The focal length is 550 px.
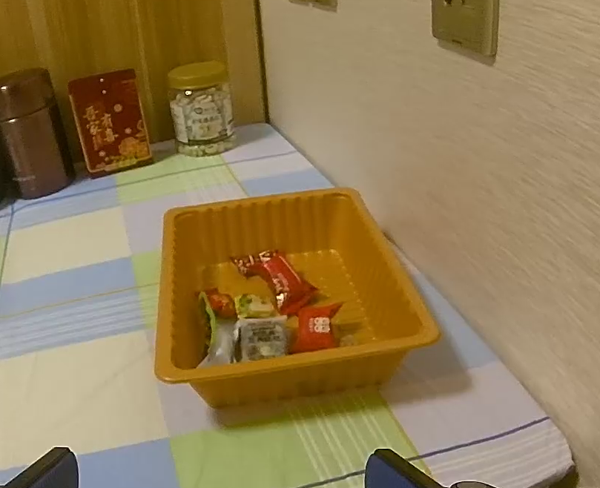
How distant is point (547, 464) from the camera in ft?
1.25

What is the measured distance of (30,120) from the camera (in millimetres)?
775

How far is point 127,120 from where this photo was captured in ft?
2.75

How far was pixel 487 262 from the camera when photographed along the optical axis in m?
0.49

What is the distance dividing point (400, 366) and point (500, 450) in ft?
0.40

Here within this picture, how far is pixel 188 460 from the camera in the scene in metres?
0.40

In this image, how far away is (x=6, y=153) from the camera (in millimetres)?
795

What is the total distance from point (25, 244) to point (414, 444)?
57.8cm

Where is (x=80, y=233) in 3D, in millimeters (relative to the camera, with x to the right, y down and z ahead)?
(-296, -19, 717)

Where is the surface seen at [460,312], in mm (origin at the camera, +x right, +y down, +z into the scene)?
(164, 65, 545)

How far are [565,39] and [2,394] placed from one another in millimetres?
560

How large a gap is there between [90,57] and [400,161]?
56.4 cm

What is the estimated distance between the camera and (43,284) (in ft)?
2.03

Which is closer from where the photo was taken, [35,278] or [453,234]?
[453,234]

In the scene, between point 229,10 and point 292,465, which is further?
point 229,10

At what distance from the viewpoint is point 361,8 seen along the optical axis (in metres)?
0.60

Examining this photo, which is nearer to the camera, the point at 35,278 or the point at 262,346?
the point at 262,346

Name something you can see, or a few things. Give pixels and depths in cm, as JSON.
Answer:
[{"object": "checked tablecloth", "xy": [46, 345], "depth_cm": 51.9}, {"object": "orange plastic tray", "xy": [402, 294], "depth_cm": 46.7}]
